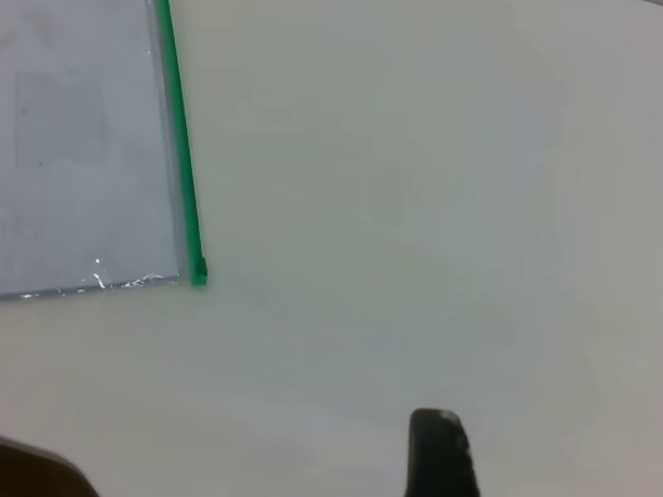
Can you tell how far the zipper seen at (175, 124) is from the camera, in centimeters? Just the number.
58.8

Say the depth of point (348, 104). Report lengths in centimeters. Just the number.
62.2

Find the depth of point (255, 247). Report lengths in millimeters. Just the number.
539

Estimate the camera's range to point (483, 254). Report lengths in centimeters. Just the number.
56.1

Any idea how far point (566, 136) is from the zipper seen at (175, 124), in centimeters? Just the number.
31.7

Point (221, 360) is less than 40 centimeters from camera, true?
no

